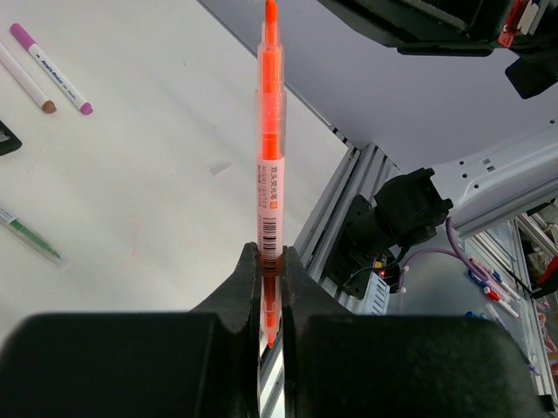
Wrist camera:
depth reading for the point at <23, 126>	0.322 metres.
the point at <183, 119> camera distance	0.450 metres.
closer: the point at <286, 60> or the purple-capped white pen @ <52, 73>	The purple-capped white pen @ <52, 73>.
